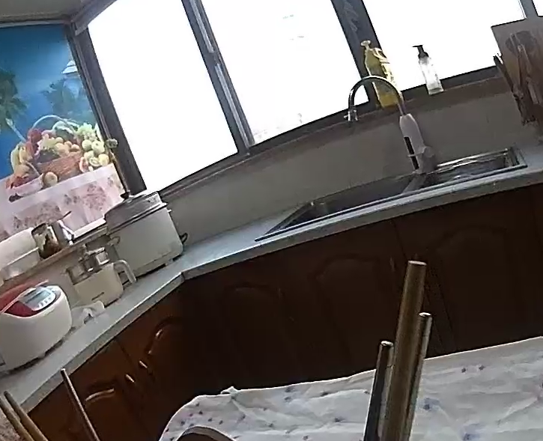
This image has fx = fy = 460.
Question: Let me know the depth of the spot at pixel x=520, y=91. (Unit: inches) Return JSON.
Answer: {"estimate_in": 48.8}

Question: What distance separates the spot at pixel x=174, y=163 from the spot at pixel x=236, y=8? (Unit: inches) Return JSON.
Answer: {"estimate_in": 32.2}

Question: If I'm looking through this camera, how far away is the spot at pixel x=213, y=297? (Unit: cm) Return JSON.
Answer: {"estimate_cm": 146.9}

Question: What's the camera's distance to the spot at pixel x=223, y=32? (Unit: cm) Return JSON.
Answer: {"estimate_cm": 202.5}

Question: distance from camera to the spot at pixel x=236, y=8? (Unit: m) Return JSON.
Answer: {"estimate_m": 1.968}

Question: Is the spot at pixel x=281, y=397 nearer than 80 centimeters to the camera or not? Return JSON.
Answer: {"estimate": true}

